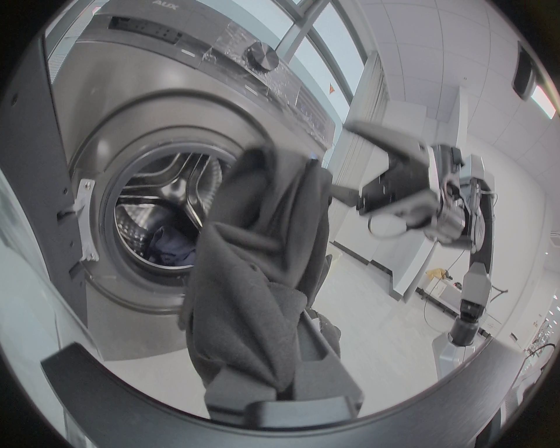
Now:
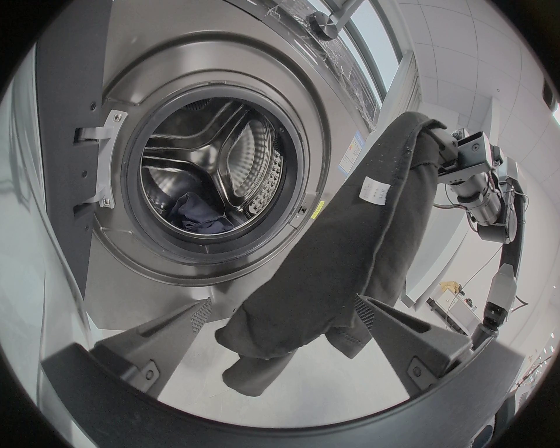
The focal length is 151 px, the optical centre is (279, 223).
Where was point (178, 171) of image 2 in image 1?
[152, 206]
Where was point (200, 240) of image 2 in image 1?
[177, 272]
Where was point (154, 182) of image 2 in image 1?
[130, 218]
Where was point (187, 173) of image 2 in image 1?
[160, 206]
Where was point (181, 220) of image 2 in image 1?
[159, 254]
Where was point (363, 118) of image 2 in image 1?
[315, 139]
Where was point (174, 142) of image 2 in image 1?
[146, 179]
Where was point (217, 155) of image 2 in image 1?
[186, 187]
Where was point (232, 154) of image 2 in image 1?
[201, 183]
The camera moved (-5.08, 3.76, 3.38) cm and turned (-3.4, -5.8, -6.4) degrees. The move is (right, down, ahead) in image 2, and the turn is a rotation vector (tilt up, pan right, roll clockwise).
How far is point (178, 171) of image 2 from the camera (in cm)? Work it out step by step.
In image 1: (152, 206)
Lens distortion: too large to triangulate
Depth by eye: about 41.0 cm
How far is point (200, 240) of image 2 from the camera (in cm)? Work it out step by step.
In image 1: (177, 272)
Lens distortion: too large to triangulate
Depth by eye: about 32.5 cm
